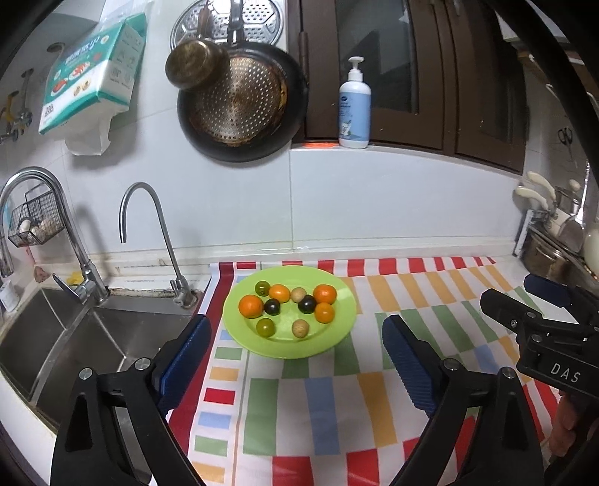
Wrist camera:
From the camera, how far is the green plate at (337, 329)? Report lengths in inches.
12.8

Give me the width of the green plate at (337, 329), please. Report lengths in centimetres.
21.9

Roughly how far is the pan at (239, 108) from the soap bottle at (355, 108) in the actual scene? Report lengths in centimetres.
20.3

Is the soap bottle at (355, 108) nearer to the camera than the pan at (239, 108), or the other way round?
pan

